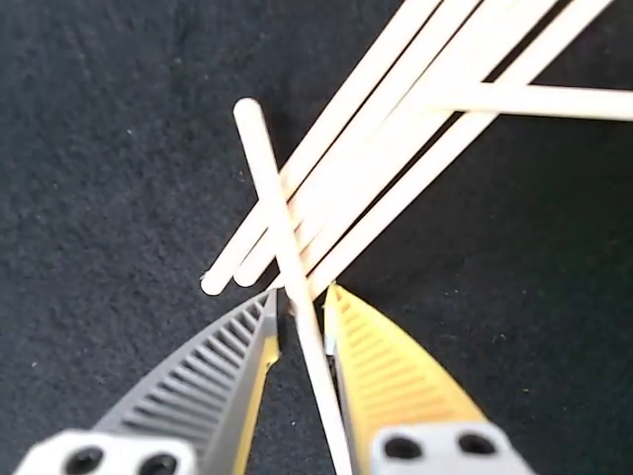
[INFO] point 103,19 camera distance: 3 inches
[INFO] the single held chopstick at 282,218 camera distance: 4 inches
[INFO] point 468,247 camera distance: 4 inches
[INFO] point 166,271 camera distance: 4 inches
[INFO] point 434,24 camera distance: 3 inches
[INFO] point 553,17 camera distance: 3 inches
